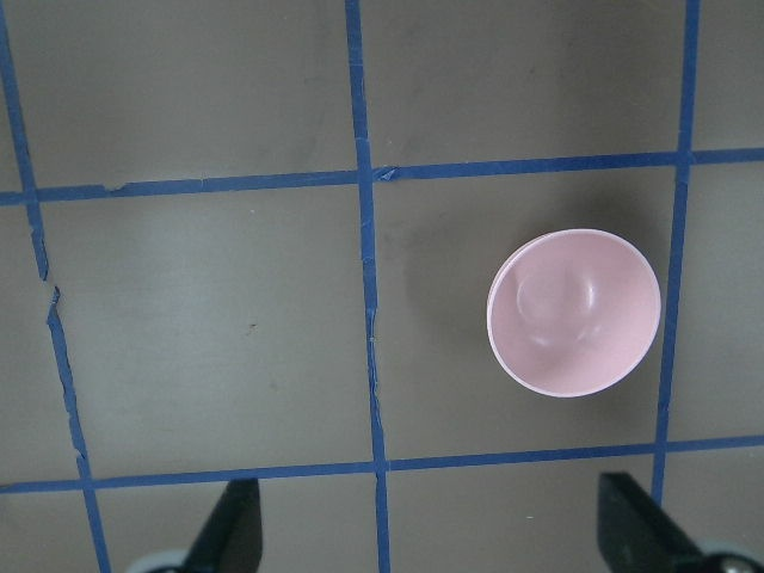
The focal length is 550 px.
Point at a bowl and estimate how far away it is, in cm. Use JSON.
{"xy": [574, 299], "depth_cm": 42.5}
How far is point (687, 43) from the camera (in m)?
0.386
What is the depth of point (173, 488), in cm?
46.2
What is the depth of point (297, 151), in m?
0.397
